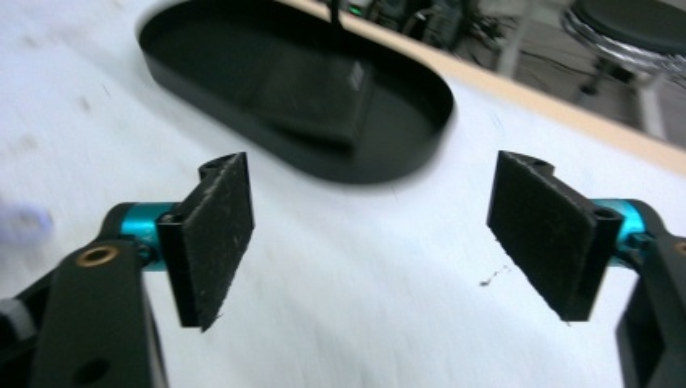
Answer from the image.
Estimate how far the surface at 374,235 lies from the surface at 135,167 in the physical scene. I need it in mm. 174 millimeters
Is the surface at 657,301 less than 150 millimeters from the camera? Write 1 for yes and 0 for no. 1
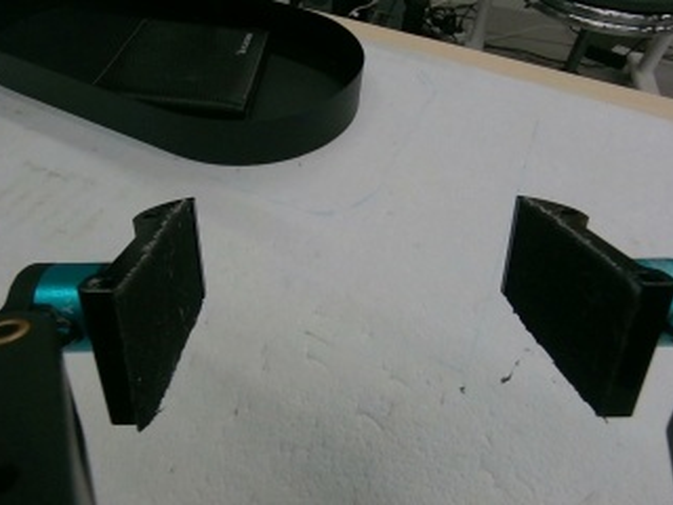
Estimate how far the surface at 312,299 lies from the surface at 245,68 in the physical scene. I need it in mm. 181 millimeters
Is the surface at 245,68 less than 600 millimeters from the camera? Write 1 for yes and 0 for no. 1
